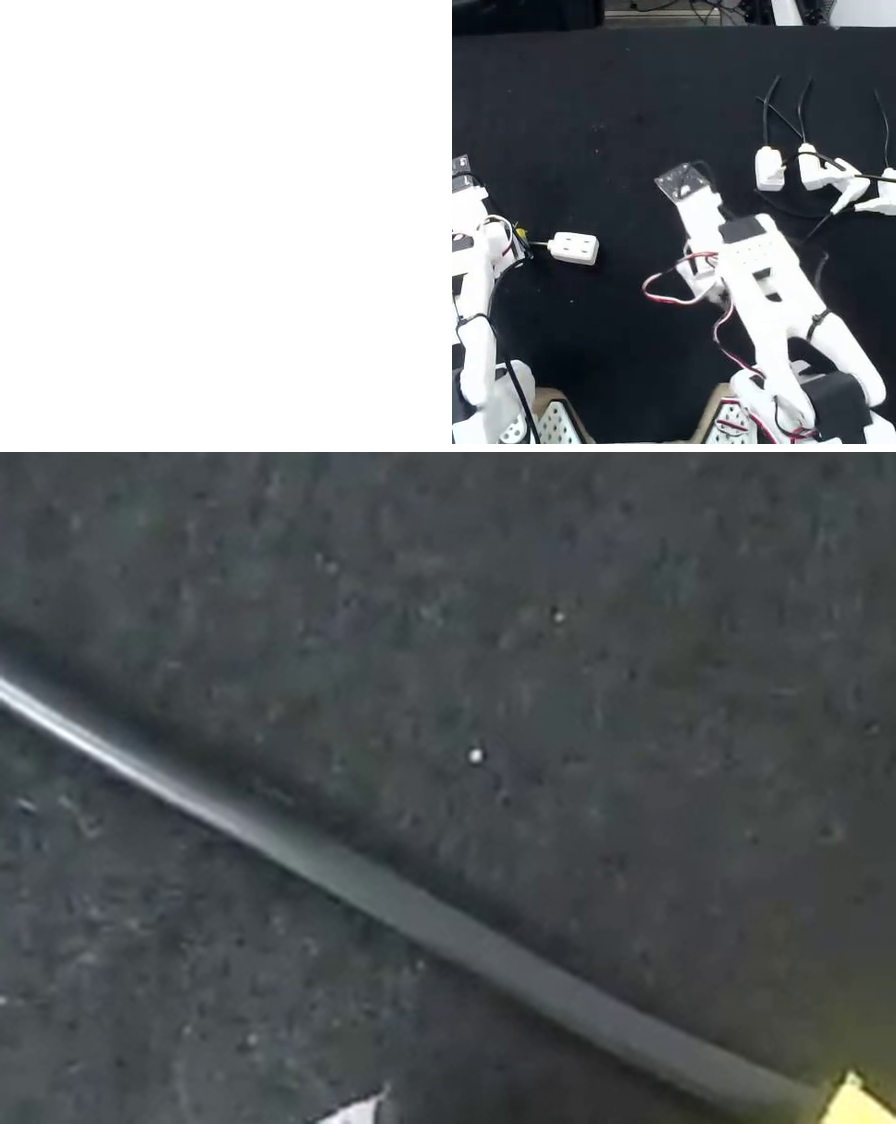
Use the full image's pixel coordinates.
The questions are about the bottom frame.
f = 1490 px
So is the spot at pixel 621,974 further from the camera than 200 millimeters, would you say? No
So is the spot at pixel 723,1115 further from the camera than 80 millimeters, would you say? Yes
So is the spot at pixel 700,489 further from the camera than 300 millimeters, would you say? No
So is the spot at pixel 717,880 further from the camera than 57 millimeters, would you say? Yes
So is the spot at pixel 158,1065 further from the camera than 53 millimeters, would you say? Yes
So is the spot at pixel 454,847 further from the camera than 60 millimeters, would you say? Yes
